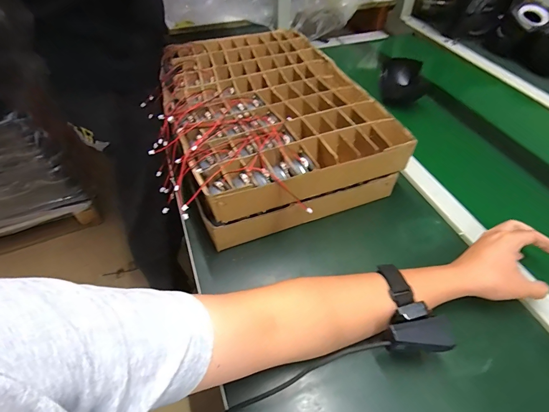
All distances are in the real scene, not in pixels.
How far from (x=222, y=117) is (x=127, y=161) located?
30.3 centimetres

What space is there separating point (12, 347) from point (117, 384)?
0.068 meters

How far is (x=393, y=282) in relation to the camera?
0.377m

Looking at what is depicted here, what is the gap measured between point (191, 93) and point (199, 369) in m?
0.442

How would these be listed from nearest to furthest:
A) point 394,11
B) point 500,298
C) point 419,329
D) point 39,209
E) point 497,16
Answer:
point 419,329, point 500,298, point 497,16, point 394,11, point 39,209

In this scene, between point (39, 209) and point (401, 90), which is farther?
point (39, 209)

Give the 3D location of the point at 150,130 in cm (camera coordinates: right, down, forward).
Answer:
(-24.3, -14.9, 63.4)

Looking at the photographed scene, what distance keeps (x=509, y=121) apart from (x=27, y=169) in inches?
59.73

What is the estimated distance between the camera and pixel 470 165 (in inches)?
26.71

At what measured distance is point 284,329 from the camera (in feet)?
1.070

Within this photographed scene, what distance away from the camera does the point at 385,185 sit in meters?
0.514

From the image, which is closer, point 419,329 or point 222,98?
point 419,329

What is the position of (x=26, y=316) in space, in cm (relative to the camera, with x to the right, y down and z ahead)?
(-13.2, 5.9, 17.3)

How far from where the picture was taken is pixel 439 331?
34.1cm

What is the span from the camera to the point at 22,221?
1245 millimetres

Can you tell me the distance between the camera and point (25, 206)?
3.897ft

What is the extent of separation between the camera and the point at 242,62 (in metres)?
0.629

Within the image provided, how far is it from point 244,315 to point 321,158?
0.274 meters

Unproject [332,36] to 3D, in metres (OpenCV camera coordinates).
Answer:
(0.202, -0.592, 1.131)

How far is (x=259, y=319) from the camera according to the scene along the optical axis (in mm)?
319

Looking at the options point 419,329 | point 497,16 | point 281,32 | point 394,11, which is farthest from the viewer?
point 394,11

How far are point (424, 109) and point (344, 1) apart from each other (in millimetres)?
596

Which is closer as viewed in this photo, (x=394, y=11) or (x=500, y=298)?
(x=500, y=298)
